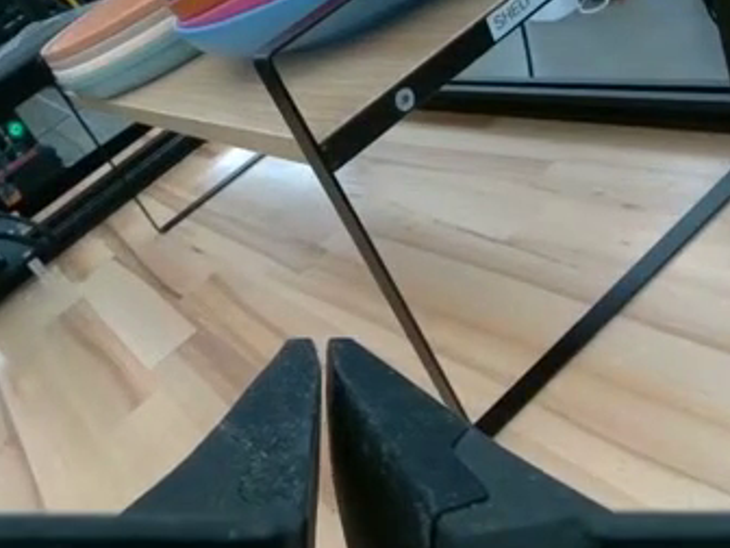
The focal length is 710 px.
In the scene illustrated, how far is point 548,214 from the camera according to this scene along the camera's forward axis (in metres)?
0.393

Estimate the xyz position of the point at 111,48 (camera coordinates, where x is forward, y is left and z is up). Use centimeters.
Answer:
(40.0, 15.0, 13.4)

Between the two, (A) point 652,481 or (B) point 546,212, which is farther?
(B) point 546,212

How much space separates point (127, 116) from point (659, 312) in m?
0.293

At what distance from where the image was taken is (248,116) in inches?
10.72

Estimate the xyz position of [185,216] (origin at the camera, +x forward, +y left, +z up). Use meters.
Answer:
(0.614, 0.160, 0.051)

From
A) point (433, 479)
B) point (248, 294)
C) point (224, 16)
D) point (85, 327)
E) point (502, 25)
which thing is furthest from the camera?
point (85, 327)

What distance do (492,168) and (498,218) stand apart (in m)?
0.057

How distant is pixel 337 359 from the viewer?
0.327ft

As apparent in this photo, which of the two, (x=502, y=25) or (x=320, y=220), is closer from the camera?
(x=502, y=25)

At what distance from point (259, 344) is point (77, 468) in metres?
0.127

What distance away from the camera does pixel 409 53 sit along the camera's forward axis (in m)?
0.244

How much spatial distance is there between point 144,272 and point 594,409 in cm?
38.5

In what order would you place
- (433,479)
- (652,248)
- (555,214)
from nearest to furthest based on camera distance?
(433,479)
(652,248)
(555,214)

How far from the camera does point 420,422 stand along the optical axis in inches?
3.14

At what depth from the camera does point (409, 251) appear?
16.59 inches

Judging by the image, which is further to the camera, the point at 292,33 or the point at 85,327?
the point at 85,327

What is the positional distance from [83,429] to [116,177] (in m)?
0.393

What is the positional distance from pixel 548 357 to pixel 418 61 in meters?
0.145

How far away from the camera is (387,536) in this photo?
0.249 feet

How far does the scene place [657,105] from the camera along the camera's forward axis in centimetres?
40.9

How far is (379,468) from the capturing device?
7.8 centimetres

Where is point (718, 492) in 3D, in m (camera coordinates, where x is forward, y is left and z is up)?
(0.242, -0.110, -0.068)
